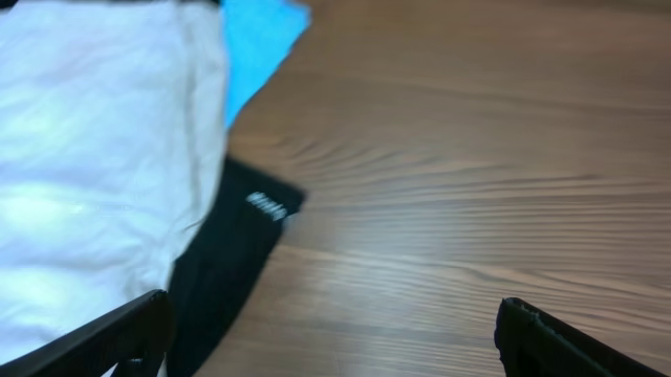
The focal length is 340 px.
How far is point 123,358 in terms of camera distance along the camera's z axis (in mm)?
76

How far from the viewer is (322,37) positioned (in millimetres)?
431

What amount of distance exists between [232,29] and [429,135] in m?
0.275

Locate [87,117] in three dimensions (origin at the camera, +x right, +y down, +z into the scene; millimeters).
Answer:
(-258, -74, 348)

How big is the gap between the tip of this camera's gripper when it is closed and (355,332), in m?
0.267

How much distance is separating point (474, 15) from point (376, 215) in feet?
1.006

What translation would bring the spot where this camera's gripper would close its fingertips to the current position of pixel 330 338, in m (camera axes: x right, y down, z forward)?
(-0.005, 0.114, 0.240)

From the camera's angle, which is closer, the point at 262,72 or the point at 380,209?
the point at 380,209

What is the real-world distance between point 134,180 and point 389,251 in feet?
0.857

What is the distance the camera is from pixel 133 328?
78mm

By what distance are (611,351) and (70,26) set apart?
0.522 metres

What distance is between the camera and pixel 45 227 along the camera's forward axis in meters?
0.307

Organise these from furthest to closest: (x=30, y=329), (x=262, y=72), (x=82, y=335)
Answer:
(x=262, y=72) → (x=30, y=329) → (x=82, y=335)

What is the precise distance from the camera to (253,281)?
0.341m

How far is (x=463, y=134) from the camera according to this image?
40.3cm

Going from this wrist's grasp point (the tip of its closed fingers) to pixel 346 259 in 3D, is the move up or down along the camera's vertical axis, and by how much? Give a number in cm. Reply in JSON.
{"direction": "down", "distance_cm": 3.9}

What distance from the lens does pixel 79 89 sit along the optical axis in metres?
0.360

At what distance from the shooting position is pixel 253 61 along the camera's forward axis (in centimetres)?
41.0

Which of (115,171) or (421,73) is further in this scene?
(421,73)

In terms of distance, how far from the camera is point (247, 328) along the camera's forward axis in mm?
335

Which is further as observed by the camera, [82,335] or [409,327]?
[409,327]

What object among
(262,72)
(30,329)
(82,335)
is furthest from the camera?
(262,72)

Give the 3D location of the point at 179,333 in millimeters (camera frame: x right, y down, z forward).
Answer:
(-144, 132, 310)

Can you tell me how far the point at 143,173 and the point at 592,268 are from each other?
476 millimetres

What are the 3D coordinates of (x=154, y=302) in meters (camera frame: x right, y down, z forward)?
(-0.047, 0.029, 0.086)

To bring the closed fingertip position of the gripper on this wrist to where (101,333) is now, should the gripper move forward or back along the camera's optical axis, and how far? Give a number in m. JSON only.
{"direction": "back", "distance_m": 0.028}
